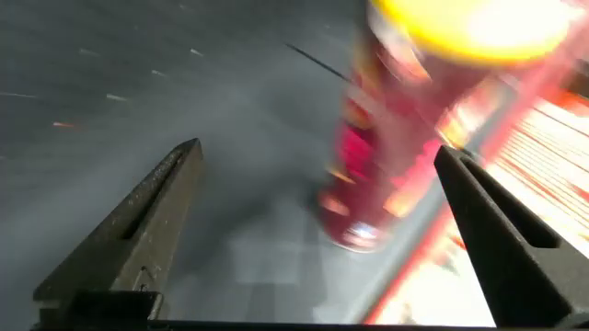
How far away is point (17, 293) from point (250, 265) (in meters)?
0.181

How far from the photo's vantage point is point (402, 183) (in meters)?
0.173

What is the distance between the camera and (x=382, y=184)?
0.178 meters

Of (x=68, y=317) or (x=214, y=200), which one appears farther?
(x=214, y=200)

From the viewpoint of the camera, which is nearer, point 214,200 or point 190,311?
point 190,311

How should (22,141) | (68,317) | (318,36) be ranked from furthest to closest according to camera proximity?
(318,36), (22,141), (68,317)

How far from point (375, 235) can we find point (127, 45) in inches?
10.70

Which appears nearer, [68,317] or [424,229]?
[68,317]

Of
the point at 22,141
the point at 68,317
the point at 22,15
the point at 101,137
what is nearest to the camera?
the point at 68,317

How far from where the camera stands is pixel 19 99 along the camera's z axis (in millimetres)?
231

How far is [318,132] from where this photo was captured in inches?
13.65

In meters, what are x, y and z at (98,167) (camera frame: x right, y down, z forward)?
(-0.199, -0.001, 0.301)

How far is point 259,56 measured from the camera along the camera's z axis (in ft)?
1.336

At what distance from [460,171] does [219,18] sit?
0.311 m

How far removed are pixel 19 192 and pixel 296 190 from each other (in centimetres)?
25.6

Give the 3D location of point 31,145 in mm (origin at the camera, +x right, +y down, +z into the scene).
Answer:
(-228, -20, 258)

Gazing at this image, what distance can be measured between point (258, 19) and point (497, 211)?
14.23 inches

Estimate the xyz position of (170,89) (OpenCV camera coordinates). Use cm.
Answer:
(-13.8, -8.8, 33.3)

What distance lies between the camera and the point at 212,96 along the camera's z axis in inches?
14.55

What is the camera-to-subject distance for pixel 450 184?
0.114m

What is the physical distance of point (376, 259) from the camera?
10.56 inches

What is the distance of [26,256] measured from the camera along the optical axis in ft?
0.811

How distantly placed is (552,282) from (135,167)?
32.4 cm
